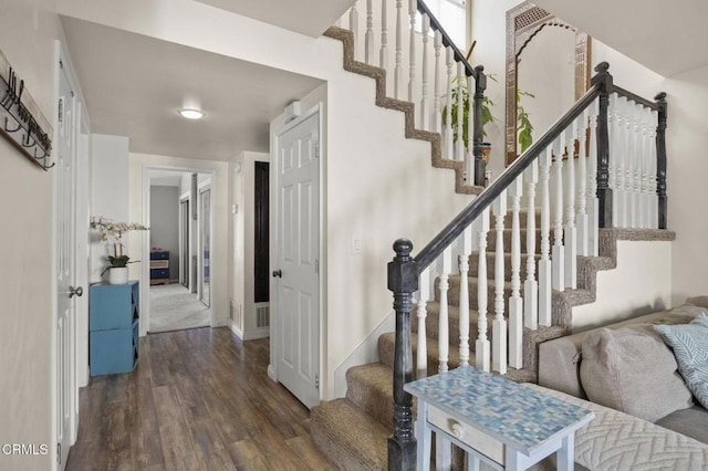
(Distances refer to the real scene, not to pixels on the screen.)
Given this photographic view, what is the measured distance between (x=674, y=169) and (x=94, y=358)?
4819 mm

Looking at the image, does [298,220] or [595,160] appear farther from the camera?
[298,220]

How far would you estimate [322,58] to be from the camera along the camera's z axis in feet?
8.14

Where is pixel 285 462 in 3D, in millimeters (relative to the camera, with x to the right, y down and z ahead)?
(-372, 1243, 2086)

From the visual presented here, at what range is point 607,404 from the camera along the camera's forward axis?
1.56 m

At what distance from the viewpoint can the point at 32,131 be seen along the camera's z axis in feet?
3.68

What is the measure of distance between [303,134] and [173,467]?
7.25 feet

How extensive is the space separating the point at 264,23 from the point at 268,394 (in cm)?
259

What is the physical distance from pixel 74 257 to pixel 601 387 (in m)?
3.05

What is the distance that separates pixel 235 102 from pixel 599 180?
8.32ft

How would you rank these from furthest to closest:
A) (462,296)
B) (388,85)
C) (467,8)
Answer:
(467,8), (388,85), (462,296)

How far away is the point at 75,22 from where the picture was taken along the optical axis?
1.85 m

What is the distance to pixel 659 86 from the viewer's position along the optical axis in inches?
108

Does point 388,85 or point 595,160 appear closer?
point 595,160

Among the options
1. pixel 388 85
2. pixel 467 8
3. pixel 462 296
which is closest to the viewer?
pixel 462 296

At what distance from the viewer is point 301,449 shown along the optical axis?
2.22 m

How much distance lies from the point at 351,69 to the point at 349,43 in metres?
0.17

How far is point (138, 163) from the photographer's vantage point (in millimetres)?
4520

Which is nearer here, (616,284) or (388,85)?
(616,284)

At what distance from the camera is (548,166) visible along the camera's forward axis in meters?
2.00

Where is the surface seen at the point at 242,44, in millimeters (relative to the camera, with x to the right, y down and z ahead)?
(-639, -1097, 2193)

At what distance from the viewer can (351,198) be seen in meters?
2.57

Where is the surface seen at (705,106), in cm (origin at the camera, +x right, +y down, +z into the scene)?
(232, -85, 252)
